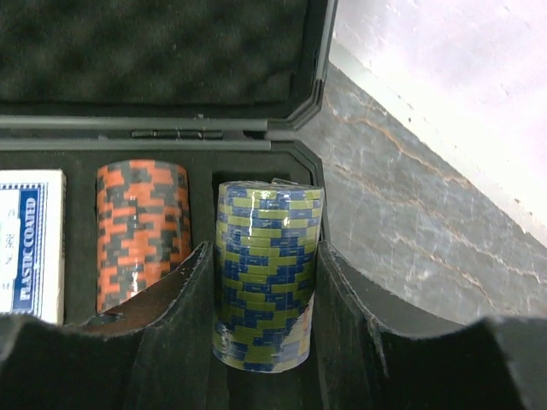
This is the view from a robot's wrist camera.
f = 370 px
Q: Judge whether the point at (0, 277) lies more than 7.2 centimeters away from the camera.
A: yes
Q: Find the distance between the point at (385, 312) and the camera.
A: About 7.8 centimeters from the camera.
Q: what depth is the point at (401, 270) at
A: I'd say 25.0 centimeters.
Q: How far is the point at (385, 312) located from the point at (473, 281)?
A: They're about 22.4 centimeters apart.
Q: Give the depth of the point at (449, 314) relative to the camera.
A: Close to 25.3 centimeters.
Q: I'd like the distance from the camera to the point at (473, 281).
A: That's 26.4 centimeters.
